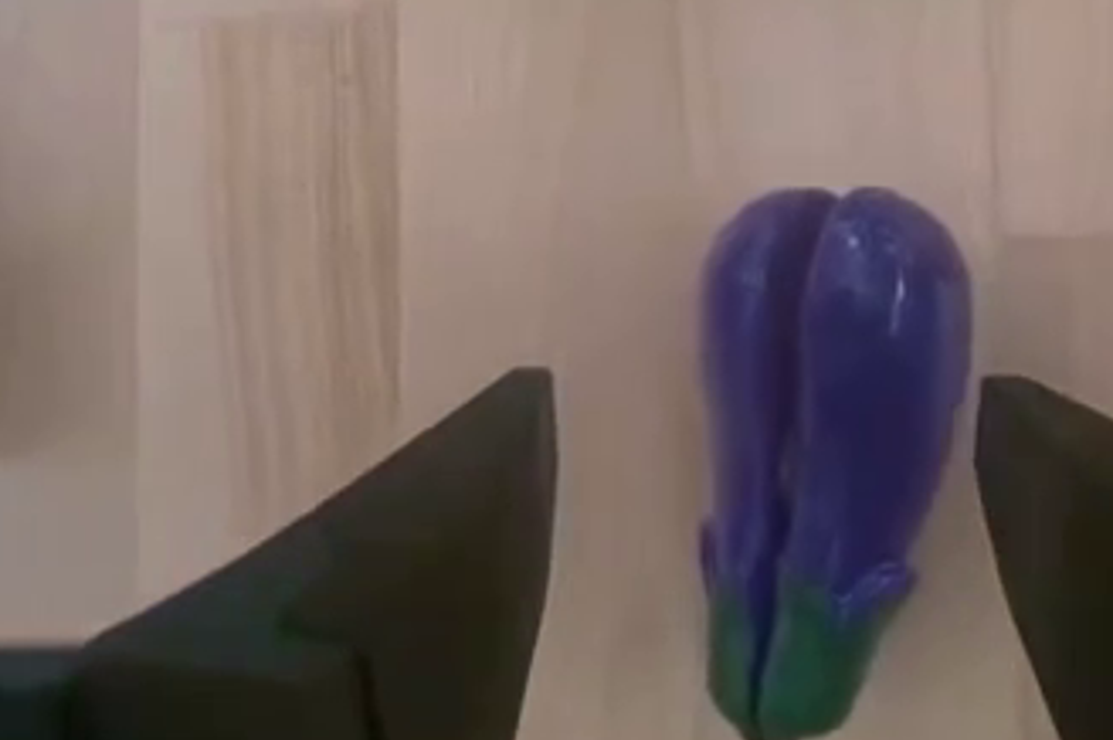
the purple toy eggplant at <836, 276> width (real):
3 centimeters
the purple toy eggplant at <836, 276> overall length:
7 centimeters
